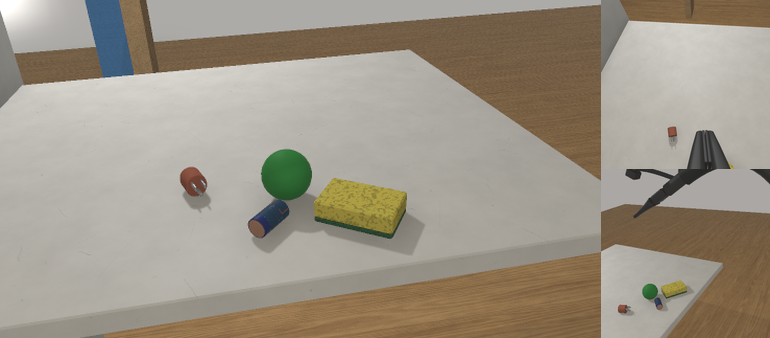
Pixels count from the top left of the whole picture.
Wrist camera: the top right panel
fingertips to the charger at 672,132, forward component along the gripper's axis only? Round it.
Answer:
About 23 cm.
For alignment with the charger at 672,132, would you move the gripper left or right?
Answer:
Left.
